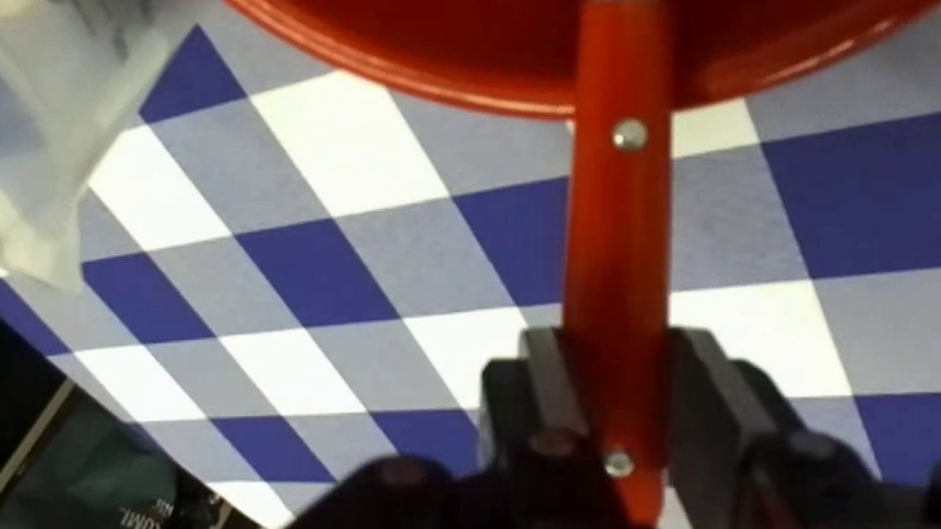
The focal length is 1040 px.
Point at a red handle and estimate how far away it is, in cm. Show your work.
Position in the image: (614, 305)
Endpoints: (613, 451), (622, 0)
Apparent size = sqrt((622 - 613)^2 + (451 - 0)^2) = 451 px
Actual size ≈ 6.7 cm
Depth = focal length * actual size / apparent size = 1040 * 6.7 / 451 = 15.5 cm
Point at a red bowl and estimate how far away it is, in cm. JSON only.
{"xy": [432, 11], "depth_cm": 18.4}
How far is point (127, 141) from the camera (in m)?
0.308
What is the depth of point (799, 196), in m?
0.235
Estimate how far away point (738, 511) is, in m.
0.125
